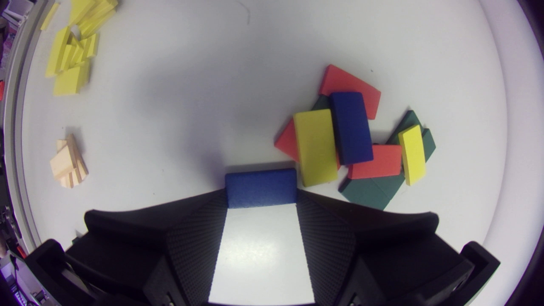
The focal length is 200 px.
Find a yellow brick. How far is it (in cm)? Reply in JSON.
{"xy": [315, 146], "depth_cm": 10.5}
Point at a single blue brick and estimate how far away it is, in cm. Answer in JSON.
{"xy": [260, 187], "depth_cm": 13.6}
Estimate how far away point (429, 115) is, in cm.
12.3
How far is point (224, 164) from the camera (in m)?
0.115
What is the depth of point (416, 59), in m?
0.118
